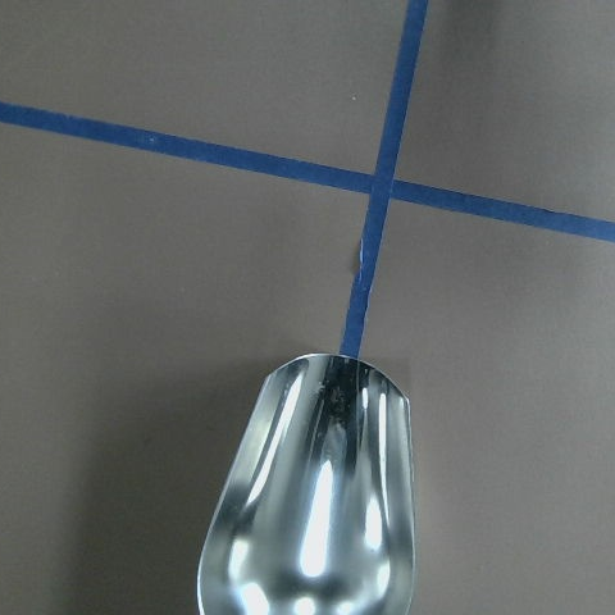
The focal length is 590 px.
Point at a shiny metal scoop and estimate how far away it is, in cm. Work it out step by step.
Position in the image: (311, 531)
Endpoints: (226, 484), (411, 484)
Apparent span = 411 − 226 = 185 px
True span ≈ 9.0 cm
Distance from the camera = focal length × true span / apparent span = 590 × 9.0 / 185 = 28.7 cm
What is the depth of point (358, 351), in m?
0.307
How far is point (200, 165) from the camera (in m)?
0.301
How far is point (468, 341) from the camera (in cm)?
31.0
